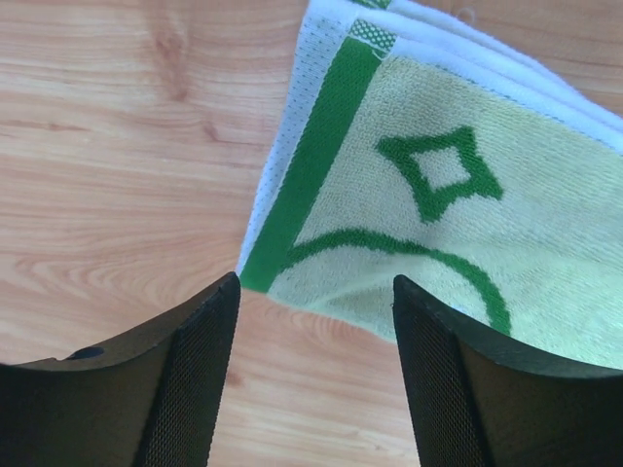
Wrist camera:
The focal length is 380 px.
In the left-right direction, the towel @ (435, 160) is displaced from the claw by 44 mm to the right.
Looking down the gripper's axis, the fingertips are behind the towel @ (435, 160) by 29 mm.
